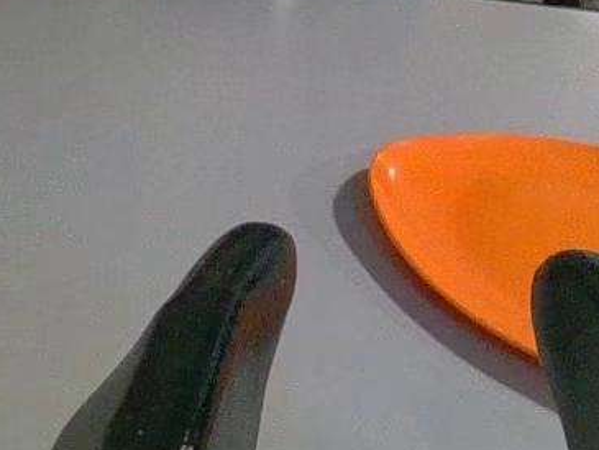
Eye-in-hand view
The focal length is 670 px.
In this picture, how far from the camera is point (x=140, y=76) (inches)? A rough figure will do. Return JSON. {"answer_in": 18}
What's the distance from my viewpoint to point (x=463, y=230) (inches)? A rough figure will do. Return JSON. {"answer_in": 14}
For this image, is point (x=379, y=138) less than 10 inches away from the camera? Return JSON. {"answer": false}
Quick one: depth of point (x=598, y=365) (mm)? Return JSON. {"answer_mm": 80}
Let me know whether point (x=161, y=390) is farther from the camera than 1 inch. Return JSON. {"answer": true}
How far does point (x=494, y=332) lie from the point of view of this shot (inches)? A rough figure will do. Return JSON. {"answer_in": 11}
